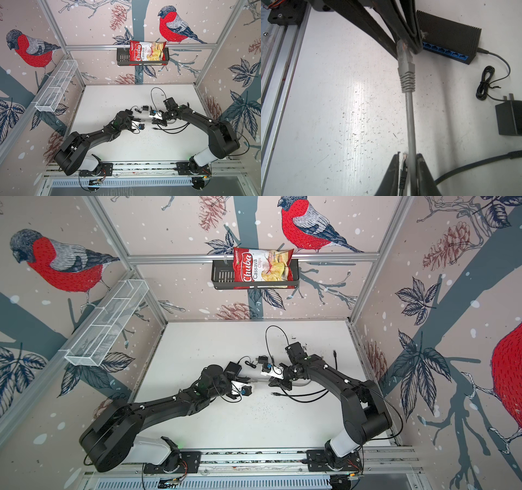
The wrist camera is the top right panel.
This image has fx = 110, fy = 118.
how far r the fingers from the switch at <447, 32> 22.7 centimetres
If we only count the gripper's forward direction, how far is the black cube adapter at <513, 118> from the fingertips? 7.0 centimetres
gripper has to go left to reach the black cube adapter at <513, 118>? nope
